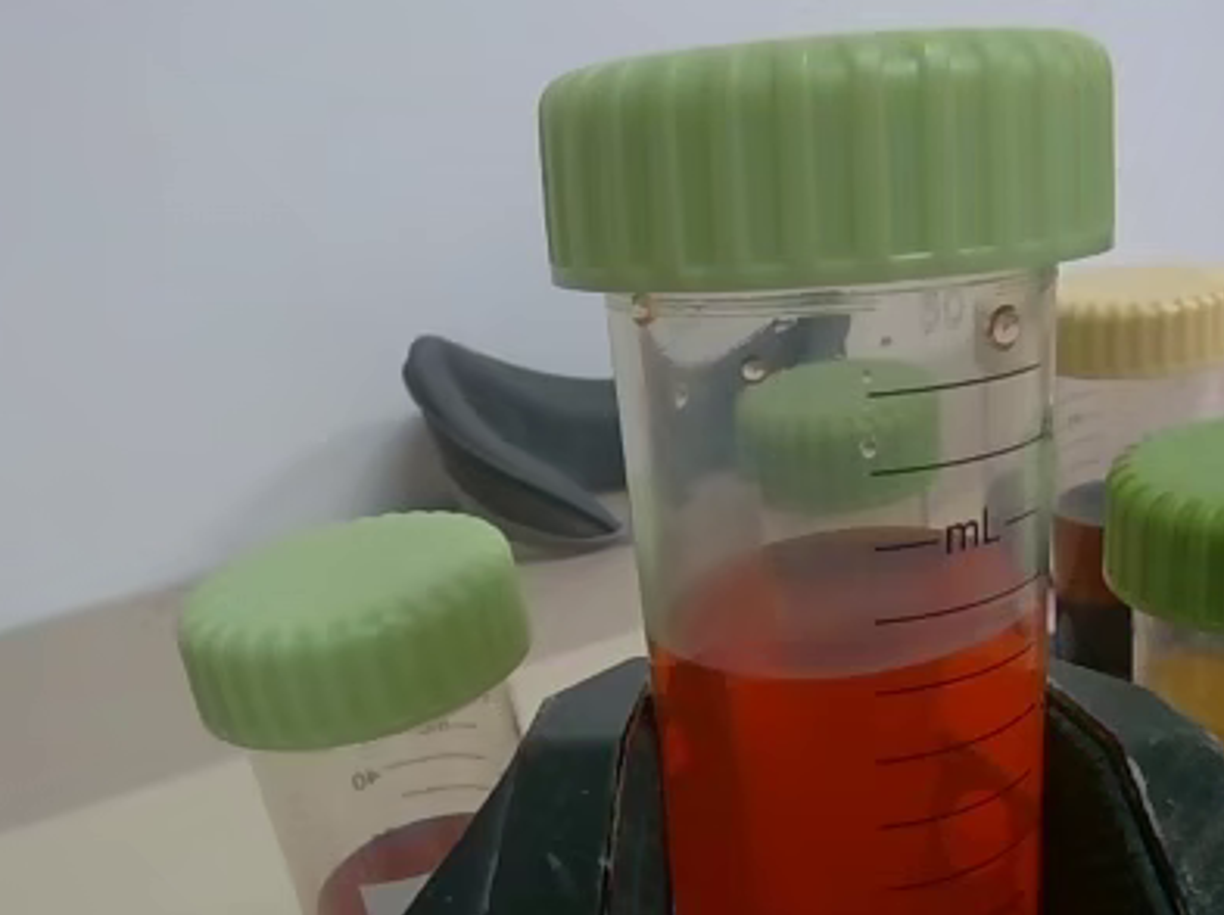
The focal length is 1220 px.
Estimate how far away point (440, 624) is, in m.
0.128
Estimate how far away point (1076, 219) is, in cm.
7.1
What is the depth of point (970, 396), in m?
0.076
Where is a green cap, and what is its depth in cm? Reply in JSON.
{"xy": [347, 636], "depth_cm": 12.3}
